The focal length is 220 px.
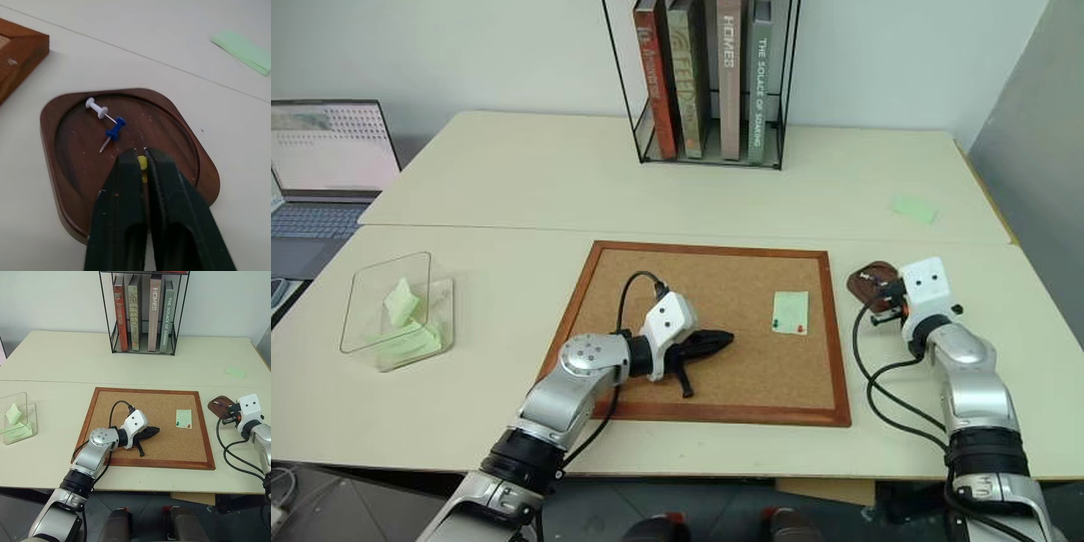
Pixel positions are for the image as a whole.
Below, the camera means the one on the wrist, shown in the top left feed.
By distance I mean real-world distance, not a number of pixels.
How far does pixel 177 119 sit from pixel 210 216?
4.23 inches

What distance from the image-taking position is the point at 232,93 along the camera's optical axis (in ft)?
0.761

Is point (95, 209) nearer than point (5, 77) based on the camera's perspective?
Yes

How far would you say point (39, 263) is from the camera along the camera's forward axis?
92 millimetres

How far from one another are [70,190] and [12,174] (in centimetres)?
3.2

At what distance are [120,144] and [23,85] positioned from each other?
3.22 inches

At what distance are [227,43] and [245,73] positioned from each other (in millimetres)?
60

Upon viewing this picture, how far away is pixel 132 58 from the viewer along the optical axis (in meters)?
0.217

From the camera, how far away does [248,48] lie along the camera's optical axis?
0.312 meters

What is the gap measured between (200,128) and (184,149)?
41 millimetres

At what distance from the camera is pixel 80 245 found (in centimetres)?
10.2

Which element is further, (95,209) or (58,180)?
(58,180)

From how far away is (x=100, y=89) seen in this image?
0.577 ft

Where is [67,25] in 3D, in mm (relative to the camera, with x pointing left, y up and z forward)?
(69, 111, 219)

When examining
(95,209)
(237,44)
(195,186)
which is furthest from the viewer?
(237,44)

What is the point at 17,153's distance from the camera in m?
0.119

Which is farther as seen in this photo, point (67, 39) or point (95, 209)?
point (67, 39)

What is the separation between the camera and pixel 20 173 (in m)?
0.113

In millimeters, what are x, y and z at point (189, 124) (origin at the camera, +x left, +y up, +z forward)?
(-43, 8, 181)

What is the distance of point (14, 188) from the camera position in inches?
4.21

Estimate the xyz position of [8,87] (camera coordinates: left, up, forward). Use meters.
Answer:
(0.083, 0.031, 0.138)

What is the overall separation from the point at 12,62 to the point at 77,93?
4.8 centimetres

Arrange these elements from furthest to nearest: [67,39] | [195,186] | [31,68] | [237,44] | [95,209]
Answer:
1. [237,44]
2. [67,39]
3. [31,68]
4. [195,186]
5. [95,209]
